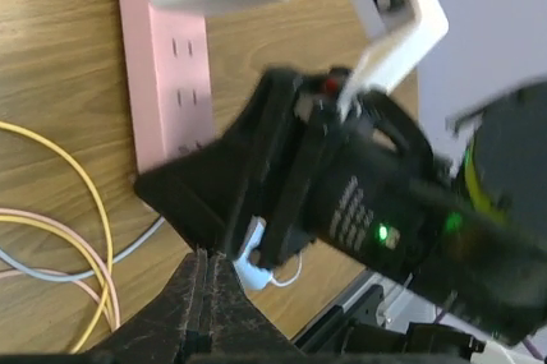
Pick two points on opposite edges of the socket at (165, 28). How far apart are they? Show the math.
Actual size ≈ 4.7 cm
Opposite edges: (123, 33), (205, 25)
Size in the image = √((205 − 123)² + (33 − 25)²) = 82 px
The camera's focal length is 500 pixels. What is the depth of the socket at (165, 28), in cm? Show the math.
Depth = focal length × actual size / size in the image = 500 × 4.7 / 82 = 28.7 cm
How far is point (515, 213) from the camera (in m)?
0.140
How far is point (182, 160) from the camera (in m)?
0.260
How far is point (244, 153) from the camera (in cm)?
23.2
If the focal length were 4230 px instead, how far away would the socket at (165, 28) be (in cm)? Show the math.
Depth = focal length × actual size / size in the image = 4230 × 4.7 / 82 = 242.5 cm
